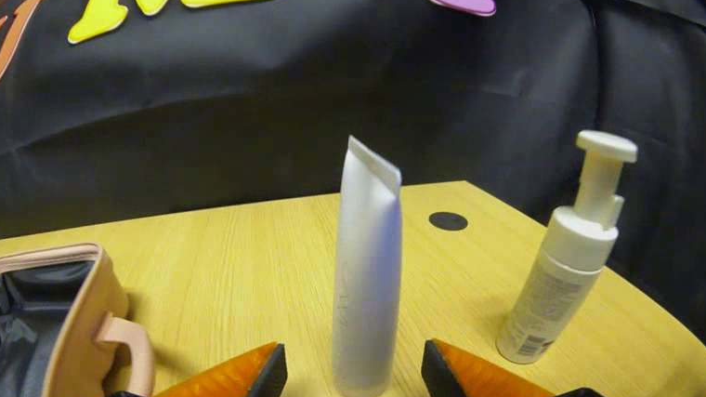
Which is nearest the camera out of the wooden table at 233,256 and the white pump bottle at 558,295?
Going with the white pump bottle.
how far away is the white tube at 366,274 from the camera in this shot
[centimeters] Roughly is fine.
Depth: 11cm.
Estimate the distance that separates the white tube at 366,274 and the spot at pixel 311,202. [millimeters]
Close to 321mm.
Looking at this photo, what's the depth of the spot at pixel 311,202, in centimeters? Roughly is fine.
That's 42cm.
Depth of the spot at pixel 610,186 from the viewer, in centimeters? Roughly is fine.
Estimated at 11cm.
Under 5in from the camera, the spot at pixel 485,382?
yes
